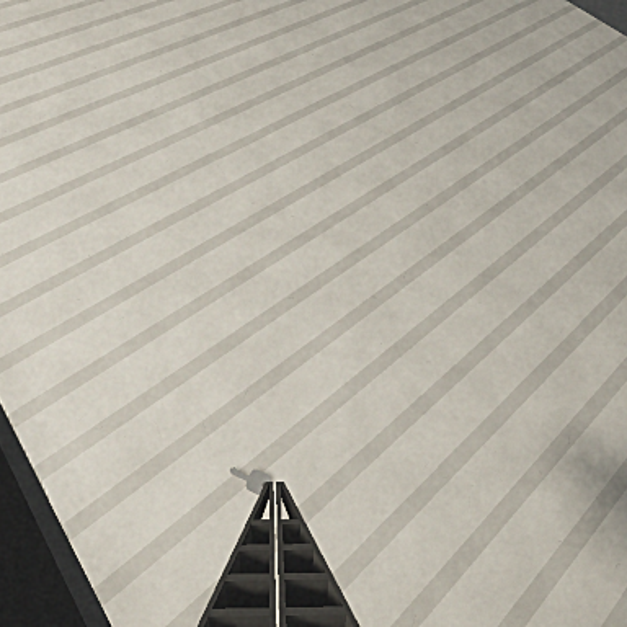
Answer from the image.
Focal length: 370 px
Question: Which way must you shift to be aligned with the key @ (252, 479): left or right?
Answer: Left.

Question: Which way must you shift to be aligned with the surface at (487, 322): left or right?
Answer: Right.

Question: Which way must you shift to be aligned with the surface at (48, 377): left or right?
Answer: Left.

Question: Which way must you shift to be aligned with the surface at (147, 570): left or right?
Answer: Left.

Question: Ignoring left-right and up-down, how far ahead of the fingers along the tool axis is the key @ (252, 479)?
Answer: 15.6 cm.

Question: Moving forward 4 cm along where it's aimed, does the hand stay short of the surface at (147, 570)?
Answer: yes

